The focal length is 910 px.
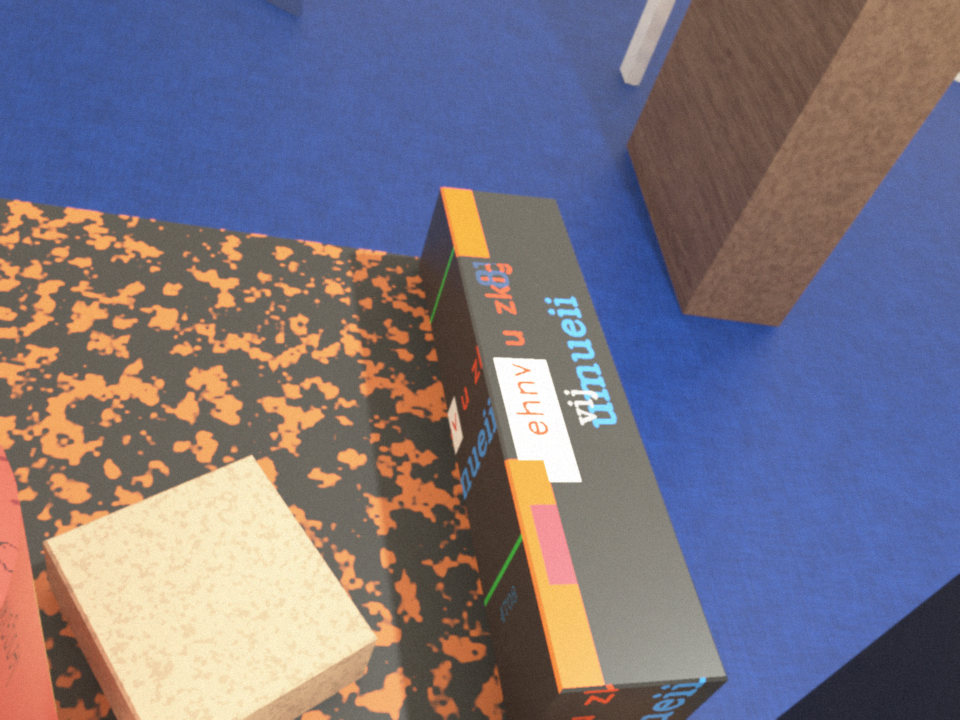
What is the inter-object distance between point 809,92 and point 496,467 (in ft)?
3.805

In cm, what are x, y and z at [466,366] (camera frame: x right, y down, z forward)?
(-0.4, 0.2, 28.4)

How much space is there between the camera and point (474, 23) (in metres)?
2.062

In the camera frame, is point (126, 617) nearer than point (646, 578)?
Yes

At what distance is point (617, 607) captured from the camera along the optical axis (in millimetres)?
224

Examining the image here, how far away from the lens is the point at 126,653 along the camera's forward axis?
0.658ft

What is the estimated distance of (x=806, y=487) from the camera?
1.346 m

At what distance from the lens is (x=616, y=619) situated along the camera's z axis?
0.222 metres

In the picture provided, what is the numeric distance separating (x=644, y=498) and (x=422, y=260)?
0.137 m

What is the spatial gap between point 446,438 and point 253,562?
0.291ft

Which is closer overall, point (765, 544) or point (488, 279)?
point (488, 279)

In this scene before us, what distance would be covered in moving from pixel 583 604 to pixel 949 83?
1.274 metres

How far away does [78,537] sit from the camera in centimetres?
21.6

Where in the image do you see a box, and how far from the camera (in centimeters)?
(208, 604), 21.3 centimeters

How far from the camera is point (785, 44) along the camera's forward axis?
4.331 feet

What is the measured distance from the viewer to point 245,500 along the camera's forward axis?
0.234 m

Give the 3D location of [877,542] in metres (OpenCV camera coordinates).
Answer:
(0.571, 0.262, 1.309)

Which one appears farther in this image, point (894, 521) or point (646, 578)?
point (894, 521)
